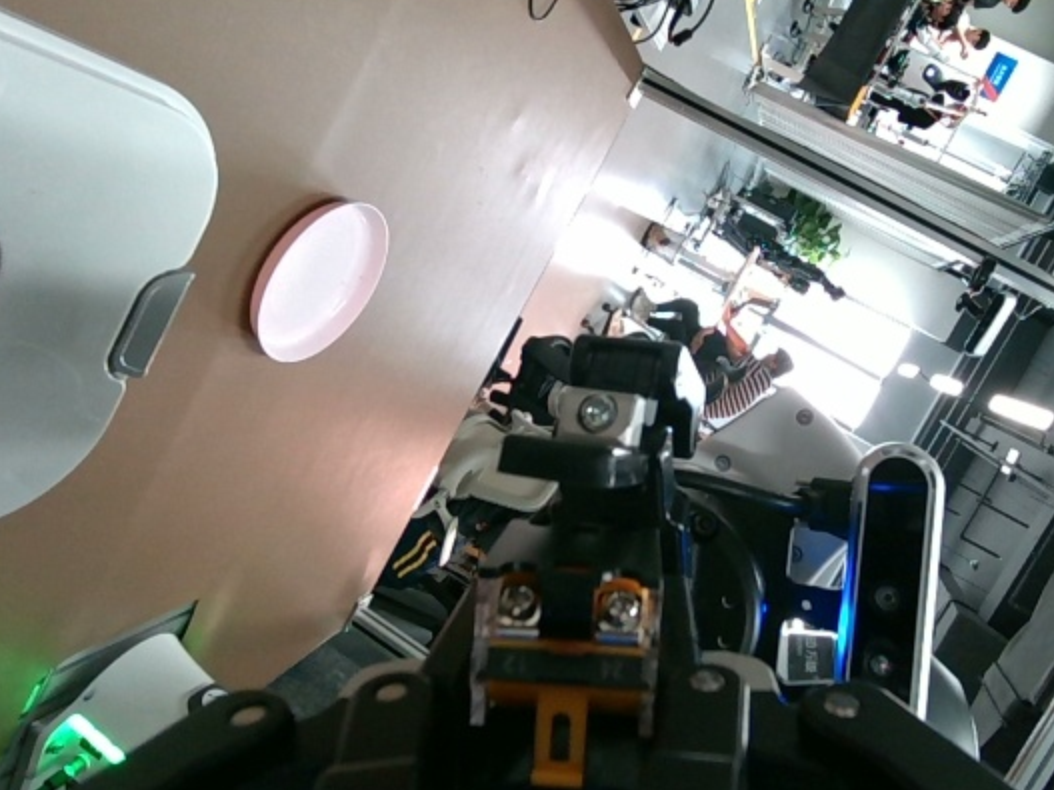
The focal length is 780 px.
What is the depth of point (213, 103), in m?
0.581
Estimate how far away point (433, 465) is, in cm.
152.1
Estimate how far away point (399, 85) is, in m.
0.783
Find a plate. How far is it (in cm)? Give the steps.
Position in the image: (319, 281)
Edge pixels: (278, 358), (356, 202)
Size in the image = √((356 − 278)² + (358 − 202)²) = 174 px
Physical size ≈ 18.4 cm
Distance from the camera = focal length × physical size ÷ size in the image = 780 × 18.4 ÷ 174 = 82.5 cm
